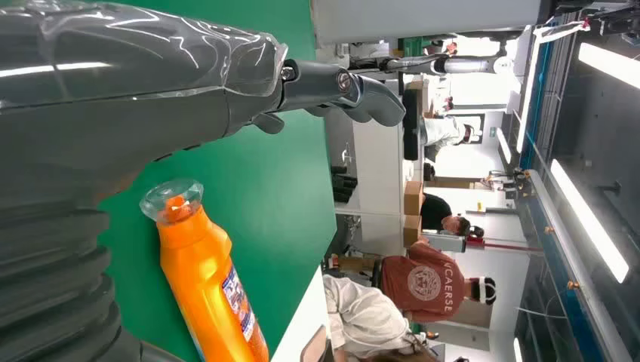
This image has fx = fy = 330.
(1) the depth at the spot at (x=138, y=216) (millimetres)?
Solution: 326
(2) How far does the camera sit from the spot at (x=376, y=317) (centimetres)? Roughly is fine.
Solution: 112
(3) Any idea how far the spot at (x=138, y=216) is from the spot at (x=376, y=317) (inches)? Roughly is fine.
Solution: 38
